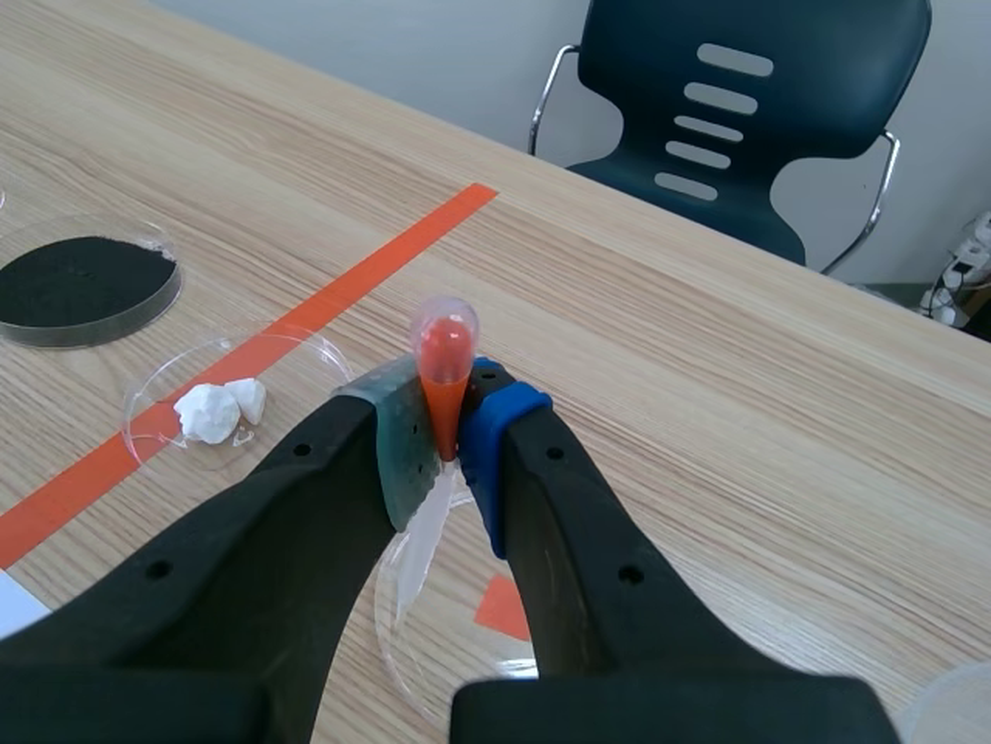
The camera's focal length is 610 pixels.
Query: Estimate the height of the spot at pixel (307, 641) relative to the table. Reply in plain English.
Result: It's 127 mm up.
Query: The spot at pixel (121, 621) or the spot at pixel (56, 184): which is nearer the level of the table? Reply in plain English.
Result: The spot at pixel (56, 184) is lower.
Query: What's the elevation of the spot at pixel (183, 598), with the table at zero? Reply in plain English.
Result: Its height is 151 mm.
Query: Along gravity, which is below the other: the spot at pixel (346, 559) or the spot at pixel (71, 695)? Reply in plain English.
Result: The spot at pixel (346, 559) is lower.
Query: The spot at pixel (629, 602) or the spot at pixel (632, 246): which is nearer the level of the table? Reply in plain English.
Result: The spot at pixel (632, 246) is lower.
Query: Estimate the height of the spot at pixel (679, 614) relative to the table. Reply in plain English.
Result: Its height is 156 mm.
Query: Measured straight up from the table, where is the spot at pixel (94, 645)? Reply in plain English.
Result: Its height is 153 mm.
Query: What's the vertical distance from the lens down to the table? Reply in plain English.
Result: The camera is at 214 mm.
